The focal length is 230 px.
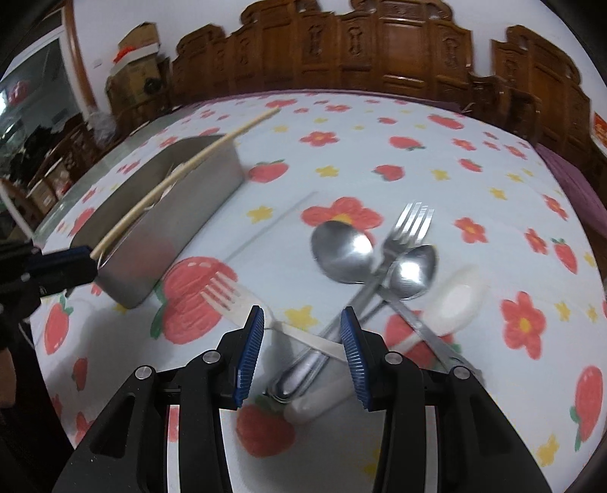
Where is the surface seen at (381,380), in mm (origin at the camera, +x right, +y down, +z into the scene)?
(27, 42, 68)

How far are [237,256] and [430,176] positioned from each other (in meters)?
0.225

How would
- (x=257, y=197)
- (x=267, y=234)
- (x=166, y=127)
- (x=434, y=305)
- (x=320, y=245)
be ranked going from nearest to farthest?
1. (x=434, y=305)
2. (x=320, y=245)
3. (x=267, y=234)
4. (x=257, y=197)
5. (x=166, y=127)

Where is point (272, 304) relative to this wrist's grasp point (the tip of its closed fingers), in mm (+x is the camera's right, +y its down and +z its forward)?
(-22, -3, 27)

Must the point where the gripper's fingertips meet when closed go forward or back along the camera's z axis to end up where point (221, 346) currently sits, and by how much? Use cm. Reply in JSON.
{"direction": "back", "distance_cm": 4.1}

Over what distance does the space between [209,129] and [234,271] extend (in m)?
0.419

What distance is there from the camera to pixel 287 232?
197 millimetres

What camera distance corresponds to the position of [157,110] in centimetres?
136.8

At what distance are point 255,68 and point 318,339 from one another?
155.0 centimetres

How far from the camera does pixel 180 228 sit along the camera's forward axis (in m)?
0.191

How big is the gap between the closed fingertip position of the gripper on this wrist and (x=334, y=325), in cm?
2.4

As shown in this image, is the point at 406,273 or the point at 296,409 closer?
the point at 296,409

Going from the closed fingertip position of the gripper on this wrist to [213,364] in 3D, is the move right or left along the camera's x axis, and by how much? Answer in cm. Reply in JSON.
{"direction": "left", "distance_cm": 3.3}

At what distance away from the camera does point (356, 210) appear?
20.4cm

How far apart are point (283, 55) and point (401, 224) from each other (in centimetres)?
137.1

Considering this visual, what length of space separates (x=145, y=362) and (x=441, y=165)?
0.370 meters

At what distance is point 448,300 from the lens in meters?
0.131

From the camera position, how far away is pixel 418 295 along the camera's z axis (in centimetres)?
14.1

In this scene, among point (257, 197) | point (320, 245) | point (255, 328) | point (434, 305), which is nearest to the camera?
point (255, 328)

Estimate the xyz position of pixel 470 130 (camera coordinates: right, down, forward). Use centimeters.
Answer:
(33.6, -25.1, 32.6)

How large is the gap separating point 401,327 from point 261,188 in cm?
19.4

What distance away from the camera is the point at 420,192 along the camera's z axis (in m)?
0.212

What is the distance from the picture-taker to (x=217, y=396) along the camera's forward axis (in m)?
0.064

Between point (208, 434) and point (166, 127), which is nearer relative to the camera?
point (208, 434)

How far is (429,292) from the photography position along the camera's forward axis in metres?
0.145

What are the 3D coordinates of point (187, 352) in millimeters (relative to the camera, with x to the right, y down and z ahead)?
(-80, 67, 138)

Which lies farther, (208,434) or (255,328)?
(255,328)
